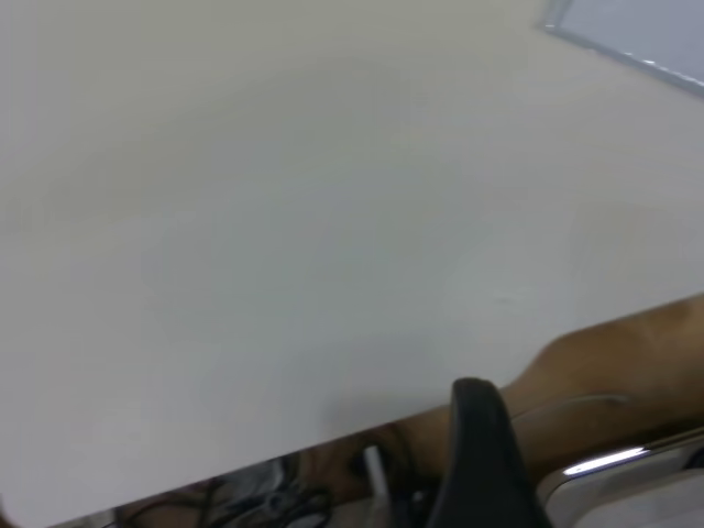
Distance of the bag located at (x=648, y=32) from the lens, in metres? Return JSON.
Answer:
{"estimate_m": 0.522}
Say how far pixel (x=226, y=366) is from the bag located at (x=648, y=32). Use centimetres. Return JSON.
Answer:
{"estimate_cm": 41.4}
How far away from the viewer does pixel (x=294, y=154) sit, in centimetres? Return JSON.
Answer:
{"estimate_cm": 53.9}
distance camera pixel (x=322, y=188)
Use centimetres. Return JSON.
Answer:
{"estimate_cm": 53.3}
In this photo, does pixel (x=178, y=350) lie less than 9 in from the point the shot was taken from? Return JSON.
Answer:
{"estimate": false}
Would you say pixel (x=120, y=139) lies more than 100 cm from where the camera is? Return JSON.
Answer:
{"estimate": false}
